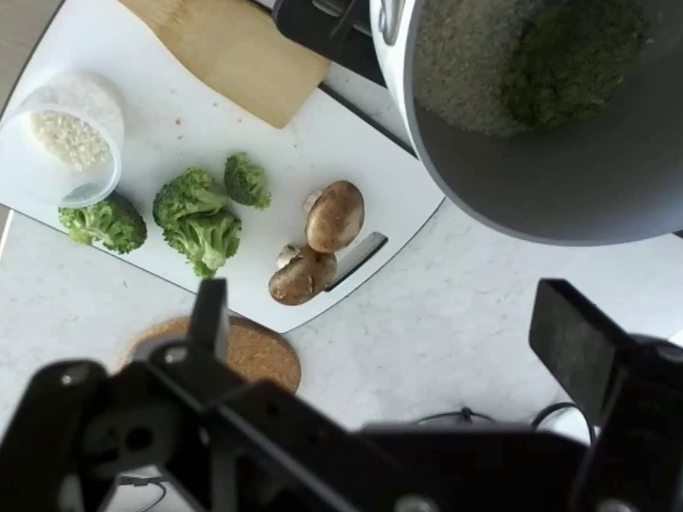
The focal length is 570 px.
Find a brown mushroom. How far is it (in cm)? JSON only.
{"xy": [334, 224], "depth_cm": 39.4}
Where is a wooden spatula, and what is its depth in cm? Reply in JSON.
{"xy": [217, 32], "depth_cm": 33.8}
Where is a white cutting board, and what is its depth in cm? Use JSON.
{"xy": [190, 127], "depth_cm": 38.5}
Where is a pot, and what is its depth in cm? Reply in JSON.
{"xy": [615, 179], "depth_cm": 28.3}
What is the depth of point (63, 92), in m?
0.339
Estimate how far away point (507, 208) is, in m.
0.269
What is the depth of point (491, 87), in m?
0.315
